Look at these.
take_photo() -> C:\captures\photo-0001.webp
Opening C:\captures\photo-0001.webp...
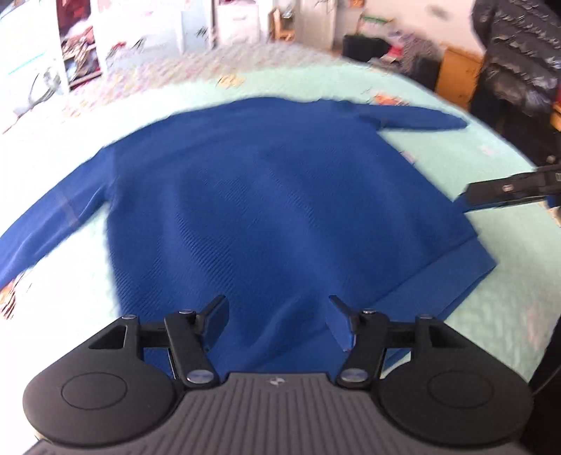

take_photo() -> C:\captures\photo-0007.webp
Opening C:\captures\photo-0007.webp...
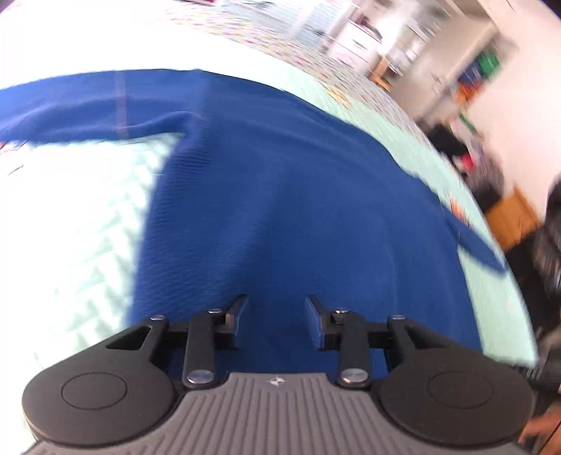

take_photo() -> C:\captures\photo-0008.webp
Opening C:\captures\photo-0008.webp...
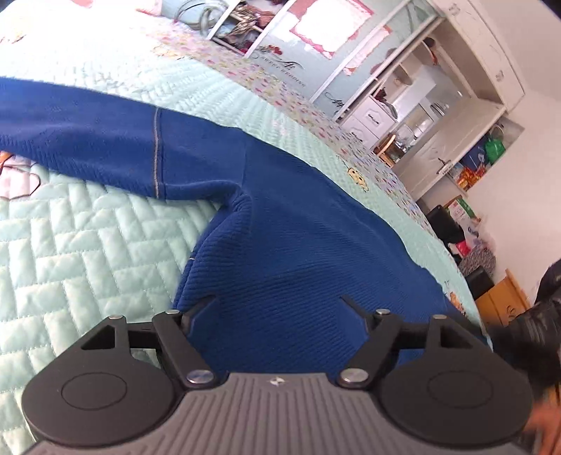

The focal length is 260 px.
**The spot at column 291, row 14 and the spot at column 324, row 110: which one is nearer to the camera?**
The spot at column 291, row 14.

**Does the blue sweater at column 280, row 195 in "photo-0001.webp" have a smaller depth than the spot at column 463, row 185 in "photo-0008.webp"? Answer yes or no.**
Yes.

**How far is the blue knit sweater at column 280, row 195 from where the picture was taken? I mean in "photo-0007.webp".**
Approximately 22.1 cm.

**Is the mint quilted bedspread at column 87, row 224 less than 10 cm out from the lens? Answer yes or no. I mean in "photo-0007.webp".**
No.

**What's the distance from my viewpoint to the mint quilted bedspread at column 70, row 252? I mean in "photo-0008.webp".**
Approximately 11.4 cm.

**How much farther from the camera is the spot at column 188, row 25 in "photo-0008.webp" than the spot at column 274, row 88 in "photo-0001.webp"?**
97.6 cm.

